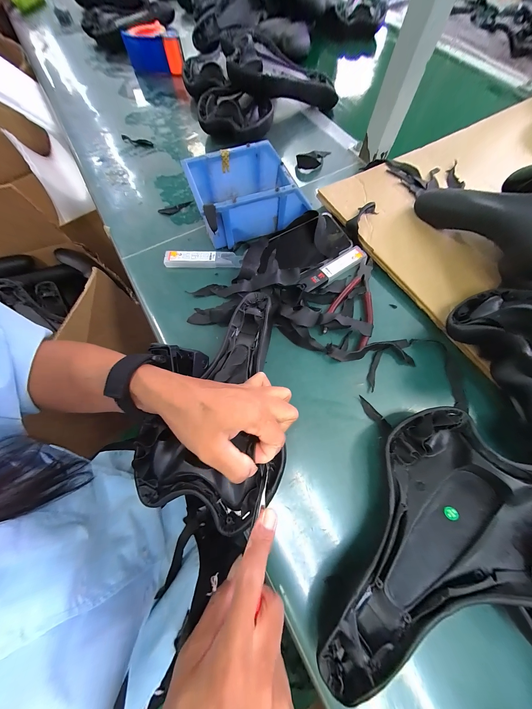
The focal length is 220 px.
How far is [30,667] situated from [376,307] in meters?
0.448

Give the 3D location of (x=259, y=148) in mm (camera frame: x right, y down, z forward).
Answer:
(-10, -326, 354)

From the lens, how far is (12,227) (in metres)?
0.565

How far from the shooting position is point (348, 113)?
581 millimetres

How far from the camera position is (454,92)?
1.587 feet

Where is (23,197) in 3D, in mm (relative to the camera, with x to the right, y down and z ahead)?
(-572, -369, 527)

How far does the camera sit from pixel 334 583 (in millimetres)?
224

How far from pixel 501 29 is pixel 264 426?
4.470 ft

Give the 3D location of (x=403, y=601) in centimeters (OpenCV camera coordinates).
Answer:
(11.5, 20.7, 18.8)

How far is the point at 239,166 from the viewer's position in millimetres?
370

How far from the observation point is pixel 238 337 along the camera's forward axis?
0.285 meters

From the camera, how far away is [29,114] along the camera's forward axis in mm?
488

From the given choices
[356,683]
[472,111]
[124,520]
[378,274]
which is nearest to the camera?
[356,683]

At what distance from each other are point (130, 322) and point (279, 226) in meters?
0.382

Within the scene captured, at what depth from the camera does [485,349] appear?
0.959ft

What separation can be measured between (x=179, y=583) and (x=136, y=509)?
13.5 cm

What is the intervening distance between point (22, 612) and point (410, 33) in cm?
74.8

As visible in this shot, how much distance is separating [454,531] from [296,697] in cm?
103.6

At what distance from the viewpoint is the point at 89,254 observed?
0.643 meters

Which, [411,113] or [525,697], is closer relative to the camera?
[525,697]

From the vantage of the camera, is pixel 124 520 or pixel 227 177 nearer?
pixel 124 520

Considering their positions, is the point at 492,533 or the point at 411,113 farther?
the point at 411,113

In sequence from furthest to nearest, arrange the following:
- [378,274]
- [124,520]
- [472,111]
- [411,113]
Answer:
1. [472,111]
2. [411,113]
3. [378,274]
4. [124,520]
